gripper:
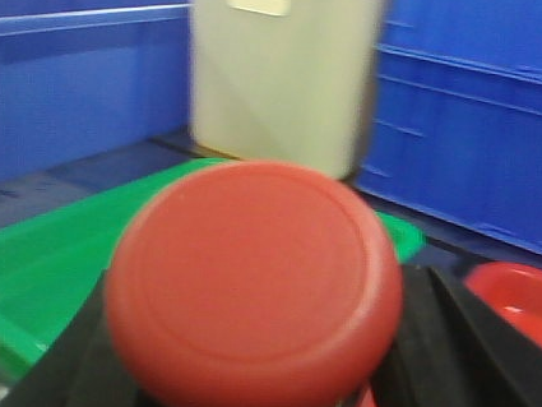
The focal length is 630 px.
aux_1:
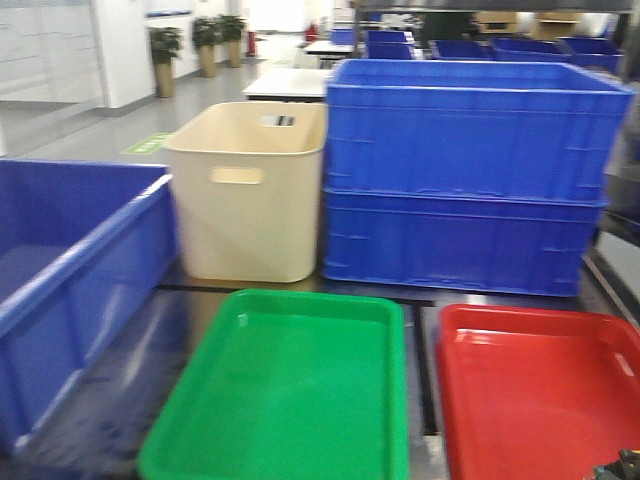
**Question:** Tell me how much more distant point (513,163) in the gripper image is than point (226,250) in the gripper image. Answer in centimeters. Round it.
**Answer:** 51

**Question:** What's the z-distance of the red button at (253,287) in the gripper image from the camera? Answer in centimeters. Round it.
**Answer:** 8

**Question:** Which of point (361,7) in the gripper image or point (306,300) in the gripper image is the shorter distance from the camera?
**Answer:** point (306,300) in the gripper image

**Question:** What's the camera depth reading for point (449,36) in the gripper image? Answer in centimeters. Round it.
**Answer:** 59

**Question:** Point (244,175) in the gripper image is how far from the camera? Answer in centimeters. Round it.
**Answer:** 10

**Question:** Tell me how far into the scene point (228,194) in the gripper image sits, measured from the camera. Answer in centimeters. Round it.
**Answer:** 10

